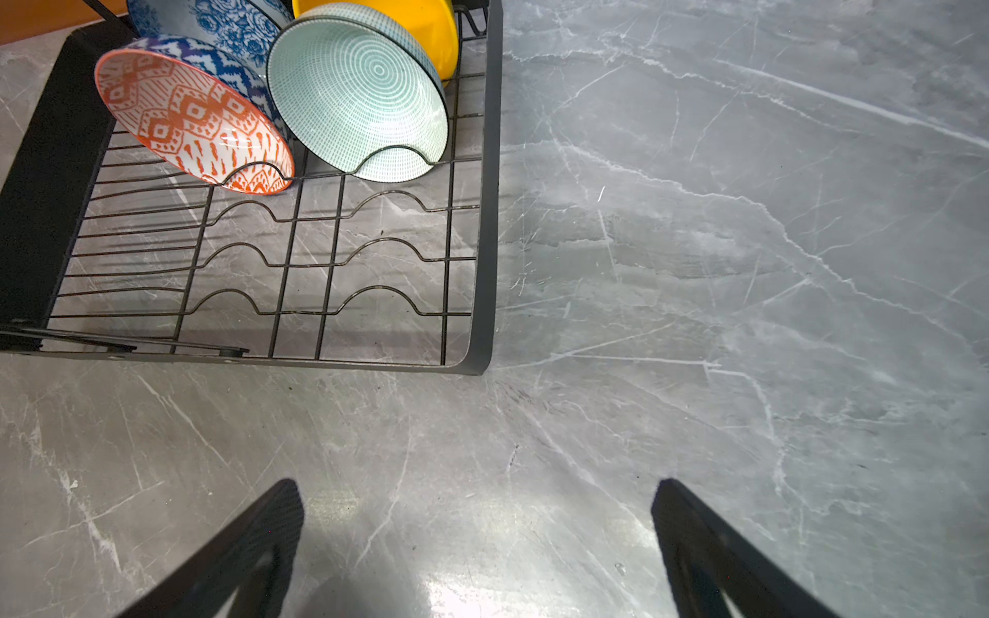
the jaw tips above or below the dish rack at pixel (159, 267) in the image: Below
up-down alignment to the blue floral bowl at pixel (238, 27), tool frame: Up by 14.9cm
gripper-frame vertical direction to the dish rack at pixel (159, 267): Down
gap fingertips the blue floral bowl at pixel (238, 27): 39.5cm
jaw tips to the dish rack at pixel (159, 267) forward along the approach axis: 24.3cm
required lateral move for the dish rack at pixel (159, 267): Left
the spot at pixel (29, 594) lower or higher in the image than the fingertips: Lower
